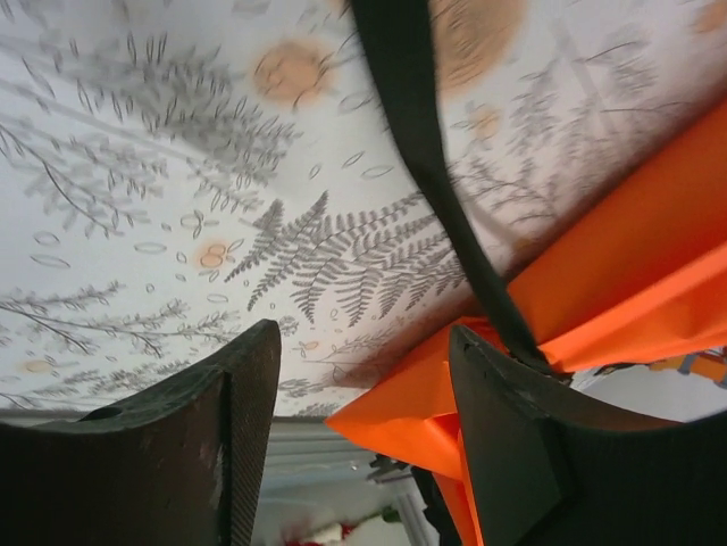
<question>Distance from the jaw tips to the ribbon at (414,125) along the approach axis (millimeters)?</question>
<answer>approximately 66 millimeters</answer>
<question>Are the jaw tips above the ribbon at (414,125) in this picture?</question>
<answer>no</answer>
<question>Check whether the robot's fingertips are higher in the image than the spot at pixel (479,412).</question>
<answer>yes</answer>
